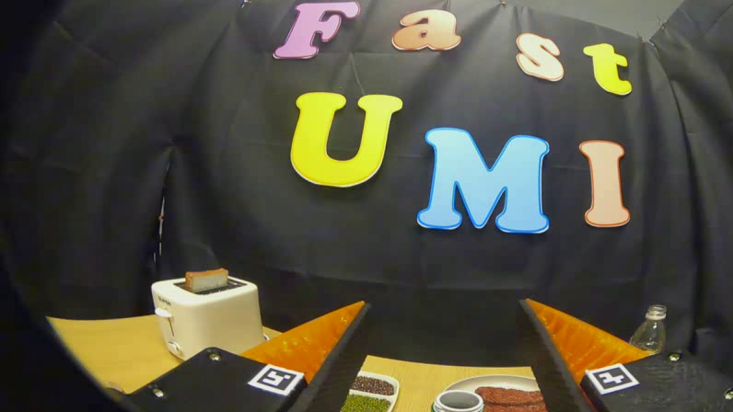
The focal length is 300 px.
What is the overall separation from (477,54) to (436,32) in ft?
0.611

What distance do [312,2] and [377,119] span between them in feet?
2.689

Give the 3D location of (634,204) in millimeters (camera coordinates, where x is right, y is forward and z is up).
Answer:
(745, 604, -10)

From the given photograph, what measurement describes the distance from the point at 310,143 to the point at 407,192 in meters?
0.343

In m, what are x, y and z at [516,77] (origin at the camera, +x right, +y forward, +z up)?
(0.434, 0.756, 0.453)

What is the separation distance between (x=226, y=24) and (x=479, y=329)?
1793 millimetres

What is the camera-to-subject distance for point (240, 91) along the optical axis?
1.015m

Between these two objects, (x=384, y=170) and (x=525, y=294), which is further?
(x=384, y=170)

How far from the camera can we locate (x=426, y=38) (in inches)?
33.77

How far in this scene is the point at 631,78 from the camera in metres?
0.667

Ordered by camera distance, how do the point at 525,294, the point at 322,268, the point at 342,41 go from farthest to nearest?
the point at 342,41 > the point at 322,268 > the point at 525,294

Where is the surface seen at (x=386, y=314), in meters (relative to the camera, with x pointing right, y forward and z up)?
(0.036, 0.726, -0.315)

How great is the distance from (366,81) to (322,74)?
0.567 feet

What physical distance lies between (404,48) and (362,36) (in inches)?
7.37

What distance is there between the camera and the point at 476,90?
776mm

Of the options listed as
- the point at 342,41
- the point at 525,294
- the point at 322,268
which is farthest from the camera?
the point at 342,41

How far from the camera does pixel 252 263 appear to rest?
2.797ft

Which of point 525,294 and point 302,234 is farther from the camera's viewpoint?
point 302,234

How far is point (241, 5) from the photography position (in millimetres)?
1182

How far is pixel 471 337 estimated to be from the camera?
662 mm

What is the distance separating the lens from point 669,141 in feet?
1.890

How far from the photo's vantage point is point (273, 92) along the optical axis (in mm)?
970
